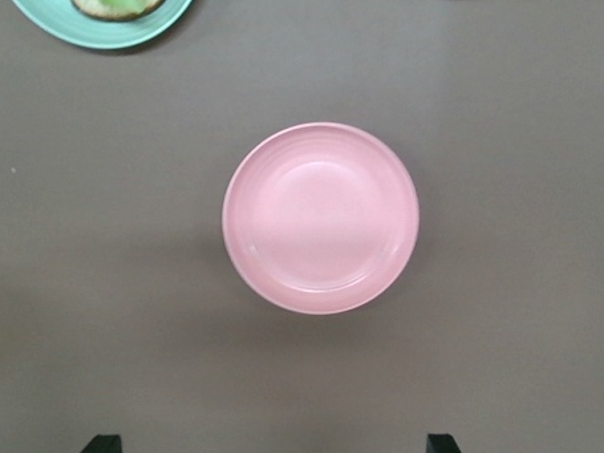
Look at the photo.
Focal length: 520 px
Prompt: camera to the pink plate located at (320, 219) distance pls
Report lengths in mm. Just the number.
Response: 544

Prompt: What's the length of the vector from the pink plate located at (320, 219) to the surface at (482, 320) in mm? Just the number.
Response: 218

Prompt: Where along the depth axis is the surface at (61, 209), counting from the camera in mm? Just the number.
Response: 537

Prompt: Need depth of the surface at (369, 85) from the camera. Report lengths in mm. Just the number.
Response: 521

Prompt: Could you estimate how far the surface at (482, 320) is from the camera in mm? Just the number.
Response: 572

Prompt: Say the depth of the surface at (421, 288). Report lengths in mm. Just the number.
Response: 564

Prompt: 700 millimeters — is the surface at (357, 193) closer than that to the camera?
Response: Yes.

